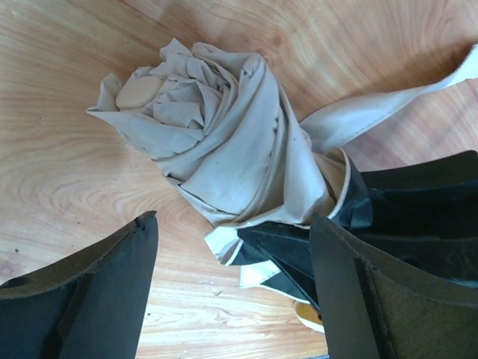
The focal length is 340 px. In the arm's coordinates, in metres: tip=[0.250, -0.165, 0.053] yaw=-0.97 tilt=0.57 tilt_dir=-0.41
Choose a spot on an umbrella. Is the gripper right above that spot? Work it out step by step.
Umbrella: at (227, 137)
Where the gripper would land: (191, 165)
Gap right in the picture ≈ 0.000 m
Gap up in the picture ≈ 0.037 m
Picture right, in the arm's axes = (cos(yaw), sin(yaw)) = (cos(-0.97), sin(-0.97)) = (0.565, -0.825)
Picture up, in the arm's axes = (-sin(yaw), cos(yaw)) = (0.825, 0.565)
Move = gap right × picture right + gap up × picture up = 0.000 × (0.565, -0.825) + 0.037 × (0.825, 0.565) = (0.031, 0.021) m
Goal = tip + move = (0.250, -0.165) + (0.031, 0.021) = (0.281, -0.144) m
Length of the move = √(0.031² + 0.021²) = 0.037 m
Lined up (within 0.02 m)? 0.037 ≥ 0.02, so no
